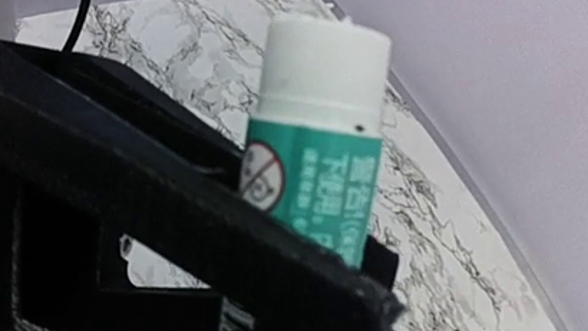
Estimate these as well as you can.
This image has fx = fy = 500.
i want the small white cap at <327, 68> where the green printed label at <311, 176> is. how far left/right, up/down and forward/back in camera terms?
Left by 2 mm / down by 14 mm / forward by 1 mm
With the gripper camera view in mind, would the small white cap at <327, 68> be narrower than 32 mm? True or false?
True
